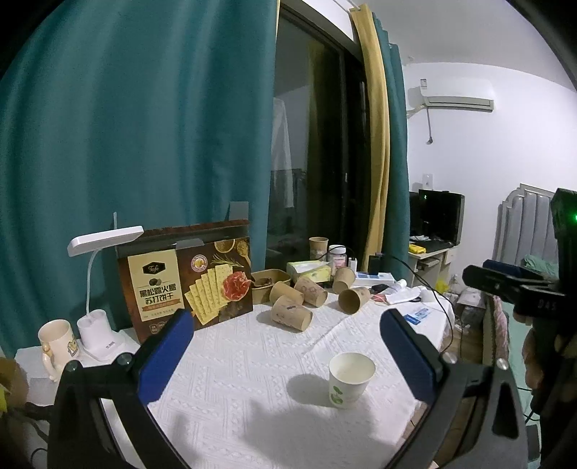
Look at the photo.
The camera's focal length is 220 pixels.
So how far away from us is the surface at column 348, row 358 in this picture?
32.0 centimeters or so.
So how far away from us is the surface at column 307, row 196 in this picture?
149.1 centimeters or so.
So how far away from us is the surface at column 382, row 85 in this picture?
95.5 centimeters or so.
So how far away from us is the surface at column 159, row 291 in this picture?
42.2 centimeters or so.
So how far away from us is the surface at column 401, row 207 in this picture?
113.3 centimeters or so.
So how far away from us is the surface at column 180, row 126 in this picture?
47.6 centimeters or so.
